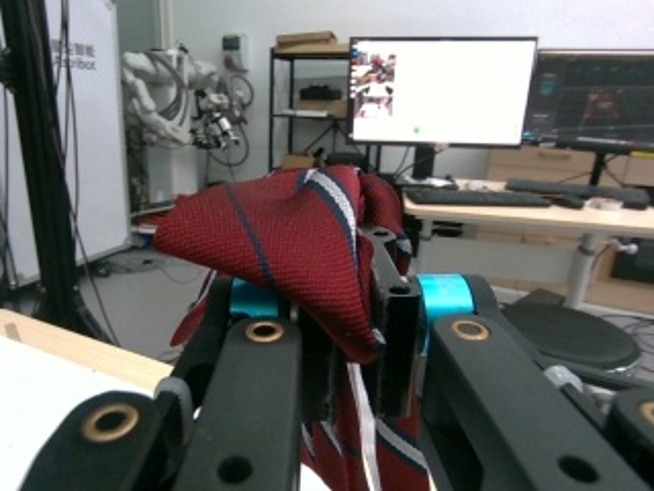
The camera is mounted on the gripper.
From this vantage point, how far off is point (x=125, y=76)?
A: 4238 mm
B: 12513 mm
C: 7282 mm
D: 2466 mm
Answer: D
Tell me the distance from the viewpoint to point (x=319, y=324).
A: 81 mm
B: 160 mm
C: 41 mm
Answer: A
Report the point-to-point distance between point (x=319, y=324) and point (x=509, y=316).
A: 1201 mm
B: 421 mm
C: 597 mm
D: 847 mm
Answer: A
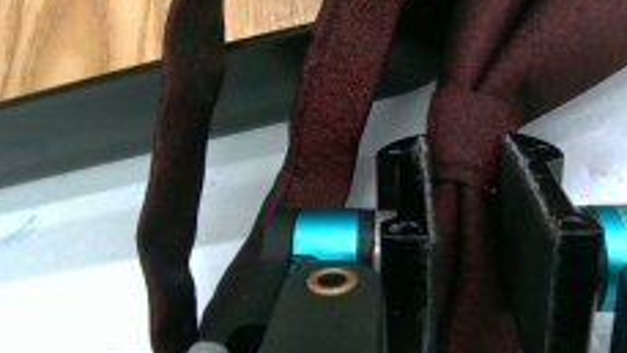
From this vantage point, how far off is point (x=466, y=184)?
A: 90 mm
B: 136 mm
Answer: A
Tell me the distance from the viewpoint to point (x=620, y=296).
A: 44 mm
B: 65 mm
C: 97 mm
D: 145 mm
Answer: B
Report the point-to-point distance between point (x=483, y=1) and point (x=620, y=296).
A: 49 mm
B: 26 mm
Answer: A
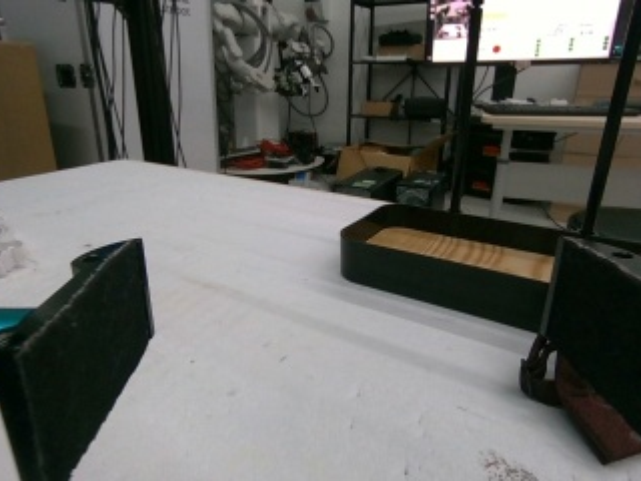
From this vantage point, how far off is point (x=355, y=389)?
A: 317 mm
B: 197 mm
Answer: B
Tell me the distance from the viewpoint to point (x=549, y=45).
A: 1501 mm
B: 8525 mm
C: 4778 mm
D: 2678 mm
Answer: A
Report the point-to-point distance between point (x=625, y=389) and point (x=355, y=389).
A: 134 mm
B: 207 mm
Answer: A
